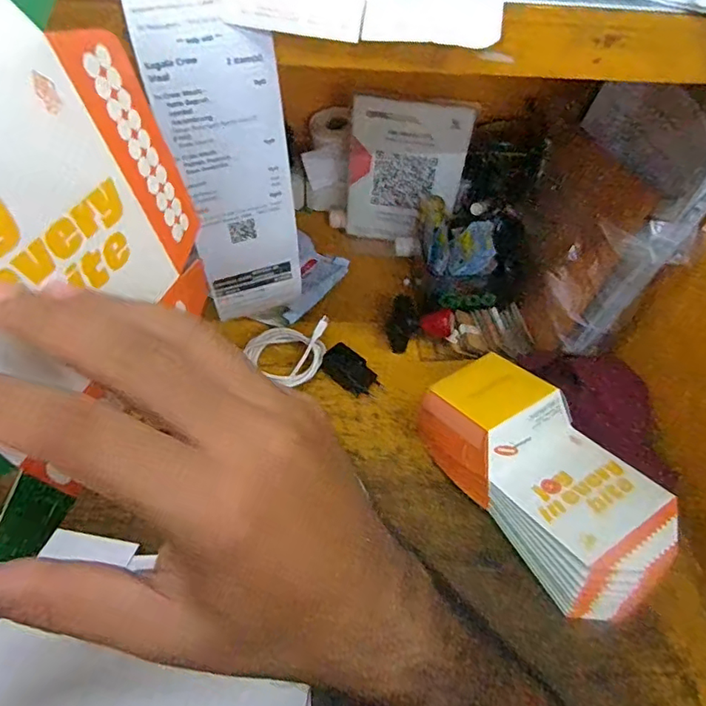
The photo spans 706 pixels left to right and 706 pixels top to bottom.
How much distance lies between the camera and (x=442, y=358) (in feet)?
2.139

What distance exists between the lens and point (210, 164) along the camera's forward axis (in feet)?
1.200

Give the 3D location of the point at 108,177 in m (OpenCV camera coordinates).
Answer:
(-0.097, -0.070, 0.216)

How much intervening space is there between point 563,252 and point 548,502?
0.280 m

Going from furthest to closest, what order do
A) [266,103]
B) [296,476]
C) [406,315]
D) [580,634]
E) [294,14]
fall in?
[406,315], [580,634], [266,103], [294,14], [296,476]

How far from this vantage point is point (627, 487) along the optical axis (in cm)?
46.4

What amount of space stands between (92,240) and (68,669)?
0.385 meters

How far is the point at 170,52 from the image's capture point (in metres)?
0.313

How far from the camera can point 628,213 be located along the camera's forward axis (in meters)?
0.532

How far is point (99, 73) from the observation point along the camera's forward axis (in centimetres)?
20.8

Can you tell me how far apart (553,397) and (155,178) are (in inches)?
15.90

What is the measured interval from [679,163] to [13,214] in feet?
1.745

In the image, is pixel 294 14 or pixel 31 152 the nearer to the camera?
pixel 31 152

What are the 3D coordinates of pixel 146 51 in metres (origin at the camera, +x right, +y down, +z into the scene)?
(-0.118, -0.172, 0.310)

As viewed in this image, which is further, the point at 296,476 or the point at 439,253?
the point at 439,253

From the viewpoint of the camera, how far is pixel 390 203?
2.418 feet

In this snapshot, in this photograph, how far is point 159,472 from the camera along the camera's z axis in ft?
0.504

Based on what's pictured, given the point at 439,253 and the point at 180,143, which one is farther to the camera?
the point at 439,253

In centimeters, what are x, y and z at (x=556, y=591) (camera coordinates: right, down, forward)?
(17.5, 20.4, 46.5)

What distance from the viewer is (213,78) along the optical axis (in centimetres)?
32.7

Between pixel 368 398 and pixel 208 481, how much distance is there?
0.468 meters

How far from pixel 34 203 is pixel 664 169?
0.528m

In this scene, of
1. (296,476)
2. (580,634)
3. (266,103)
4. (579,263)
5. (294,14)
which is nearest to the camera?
(296,476)
